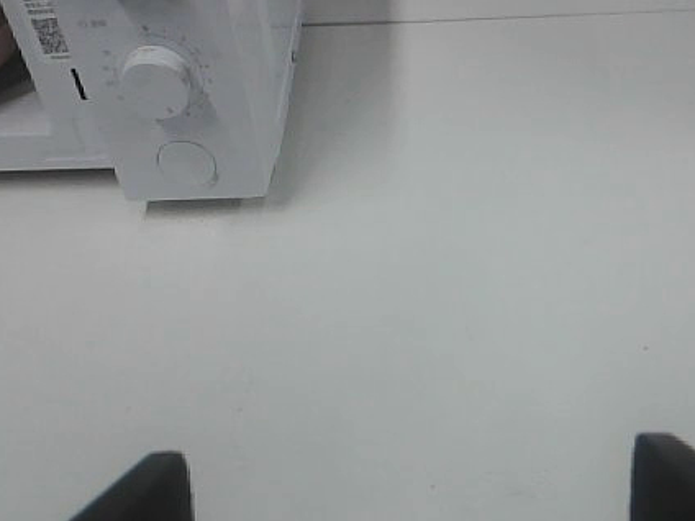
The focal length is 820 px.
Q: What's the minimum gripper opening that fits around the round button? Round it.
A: Roughly 3 cm
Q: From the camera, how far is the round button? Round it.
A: Roughly 49 cm
